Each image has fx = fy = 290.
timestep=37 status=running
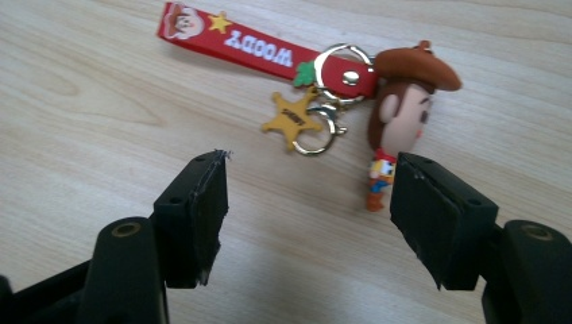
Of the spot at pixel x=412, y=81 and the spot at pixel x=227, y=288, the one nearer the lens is the spot at pixel x=412, y=81.
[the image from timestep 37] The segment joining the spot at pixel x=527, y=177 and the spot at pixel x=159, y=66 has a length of 19.2cm.
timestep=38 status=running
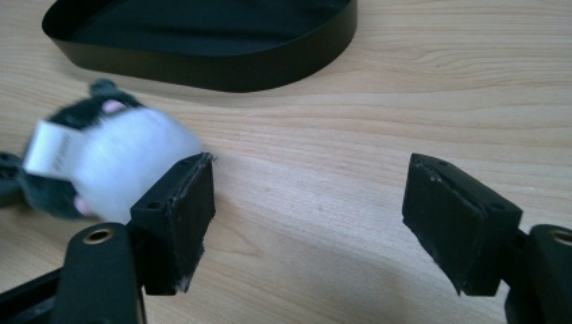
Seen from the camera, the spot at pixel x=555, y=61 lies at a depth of 16.8cm.
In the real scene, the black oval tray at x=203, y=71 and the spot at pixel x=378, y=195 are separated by 13.8cm, point to point.
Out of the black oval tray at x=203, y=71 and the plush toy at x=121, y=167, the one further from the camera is the black oval tray.
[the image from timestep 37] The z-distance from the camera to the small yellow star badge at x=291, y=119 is 14.3cm.
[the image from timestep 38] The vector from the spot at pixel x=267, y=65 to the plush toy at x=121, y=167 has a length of 10.7cm.
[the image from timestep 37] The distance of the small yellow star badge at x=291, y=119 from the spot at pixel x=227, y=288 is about 9.0cm.
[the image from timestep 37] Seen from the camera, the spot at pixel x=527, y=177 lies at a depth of 14.3cm.
